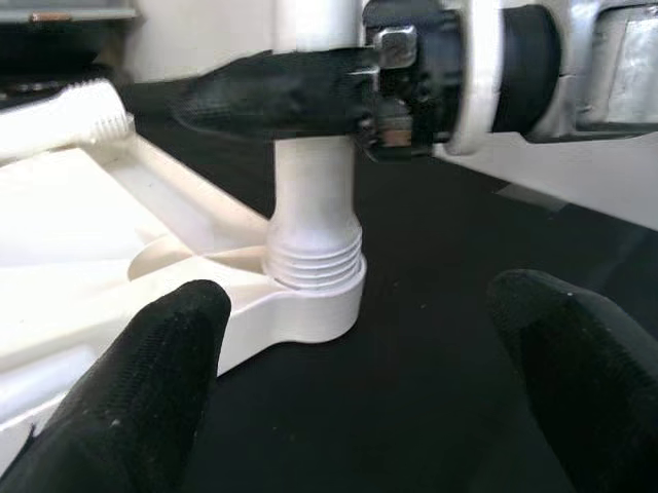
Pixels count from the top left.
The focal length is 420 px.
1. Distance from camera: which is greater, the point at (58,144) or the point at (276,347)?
The point at (58,144)
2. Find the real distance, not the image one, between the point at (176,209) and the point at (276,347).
16.5 cm
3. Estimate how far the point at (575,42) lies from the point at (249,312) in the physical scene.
17.5 cm
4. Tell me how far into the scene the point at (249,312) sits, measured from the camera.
21.3 cm
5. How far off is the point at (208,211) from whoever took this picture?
33.6 cm
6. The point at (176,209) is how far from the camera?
34.5 cm
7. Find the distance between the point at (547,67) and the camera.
15.0 cm
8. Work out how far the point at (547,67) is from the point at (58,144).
35.8 cm
